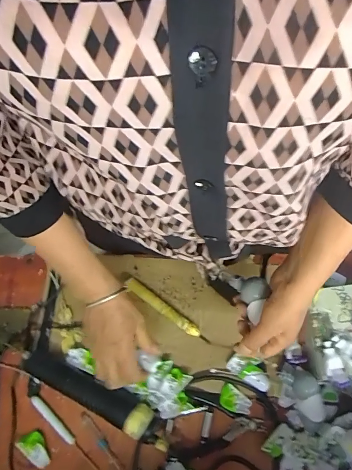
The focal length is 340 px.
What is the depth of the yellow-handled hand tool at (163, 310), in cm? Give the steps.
Edges: (125, 279), (209, 340)
Real size parallel to the image plane ≈ 15.5 cm
Size in the image = √((209 - 125)² + (340 - 279)²) = 104 px
Depth = focal length · real size / size in the image = 340 · 15.5 / 104 = 50.7 cm
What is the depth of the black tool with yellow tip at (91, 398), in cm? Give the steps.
Edges: (26, 358), (157, 439)
Real size parallel to the image plane ≈ 20.8 cm
Size in the image = √((157 - 26)² + (439 - 358)²) = 154 px
Depth = focal length · real size / size in the image = 340 · 20.8 / 154 = 45.9 cm
